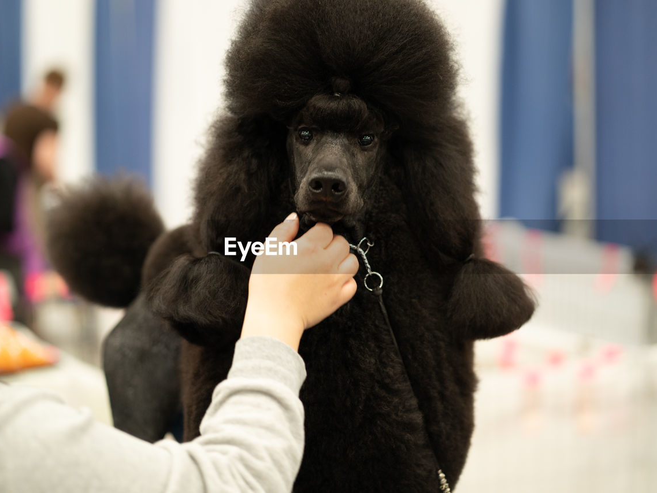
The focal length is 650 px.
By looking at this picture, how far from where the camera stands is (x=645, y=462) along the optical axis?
5.77 feet

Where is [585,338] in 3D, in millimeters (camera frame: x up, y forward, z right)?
(-309, 2171, 859)

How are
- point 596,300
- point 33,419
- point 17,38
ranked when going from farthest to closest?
point 17,38, point 596,300, point 33,419

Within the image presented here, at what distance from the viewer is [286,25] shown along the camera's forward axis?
0.66 meters

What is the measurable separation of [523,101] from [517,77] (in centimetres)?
12

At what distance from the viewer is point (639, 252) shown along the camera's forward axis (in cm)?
223

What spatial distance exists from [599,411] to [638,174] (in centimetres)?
134

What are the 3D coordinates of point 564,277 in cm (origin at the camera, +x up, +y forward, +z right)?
(-10, 201, 73)

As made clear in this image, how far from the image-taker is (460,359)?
0.73 metres

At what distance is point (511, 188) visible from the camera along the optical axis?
10.3ft

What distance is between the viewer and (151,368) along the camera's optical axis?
0.95 m

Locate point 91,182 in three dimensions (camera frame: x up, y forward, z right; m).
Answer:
(0.11, 1.06, -0.39)

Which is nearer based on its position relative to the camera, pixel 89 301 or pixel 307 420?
pixel 307 420

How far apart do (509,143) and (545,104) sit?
0.84 ft

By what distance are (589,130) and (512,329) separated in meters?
2.61

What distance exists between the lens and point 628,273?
6.95 feet

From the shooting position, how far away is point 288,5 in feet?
2.18

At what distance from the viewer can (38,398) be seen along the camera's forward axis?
47 cm

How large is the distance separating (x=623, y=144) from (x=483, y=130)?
0.62 m

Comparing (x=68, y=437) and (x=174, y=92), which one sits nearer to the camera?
(x=68, y=437)

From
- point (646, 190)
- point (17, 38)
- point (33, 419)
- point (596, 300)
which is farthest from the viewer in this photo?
point (17, 38)

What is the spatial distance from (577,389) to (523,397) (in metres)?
0.19

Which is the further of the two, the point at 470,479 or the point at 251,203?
the point at 470,479
